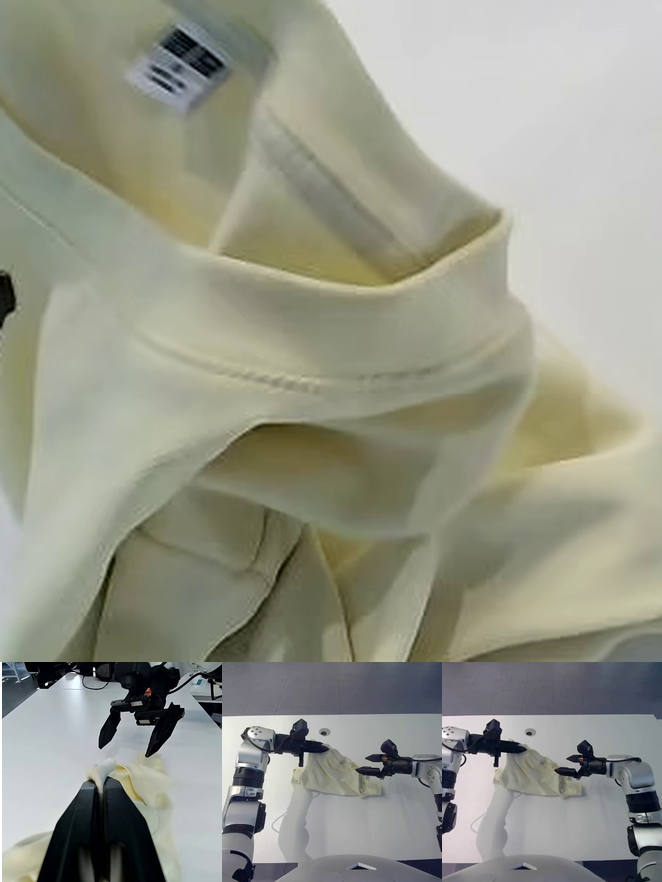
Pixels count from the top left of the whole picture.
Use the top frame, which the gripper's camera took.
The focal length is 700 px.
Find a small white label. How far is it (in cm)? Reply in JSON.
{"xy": [174, 68], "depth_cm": 11.8}
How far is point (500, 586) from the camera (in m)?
0.131
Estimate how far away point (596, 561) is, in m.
0.134
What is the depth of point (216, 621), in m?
0.126
